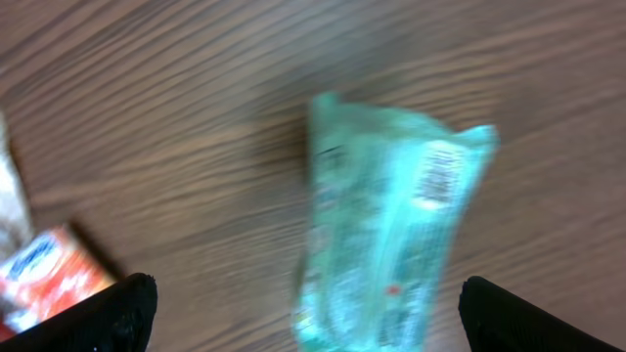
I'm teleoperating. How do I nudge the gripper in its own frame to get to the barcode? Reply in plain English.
Estimate: 2.2 inches to the right, 0.5 inches up and 2.1 inches forward.

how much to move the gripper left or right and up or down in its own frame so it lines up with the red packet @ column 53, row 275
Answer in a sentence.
To center the red packet @ column 53, row 275 on the tool axis, the gripper moves 7.5 inches to the left and 3.6 inches down.

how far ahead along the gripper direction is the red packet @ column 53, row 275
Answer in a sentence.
The red packet @ column 53, row 275 is 4.2 inches ahead.

